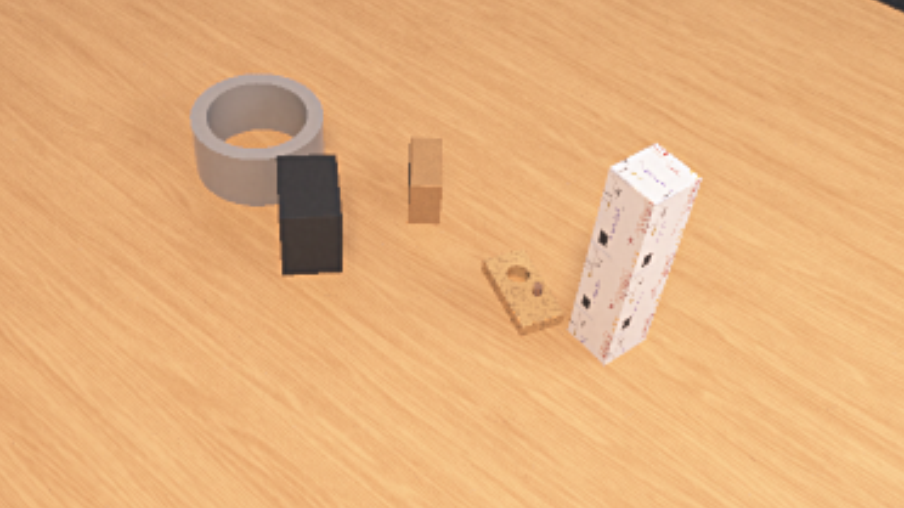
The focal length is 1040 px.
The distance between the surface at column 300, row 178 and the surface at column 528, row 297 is 181 mm.
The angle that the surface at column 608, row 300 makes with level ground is 90°.
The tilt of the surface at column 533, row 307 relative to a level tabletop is 2°.
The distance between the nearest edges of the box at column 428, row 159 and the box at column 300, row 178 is 52 mm.
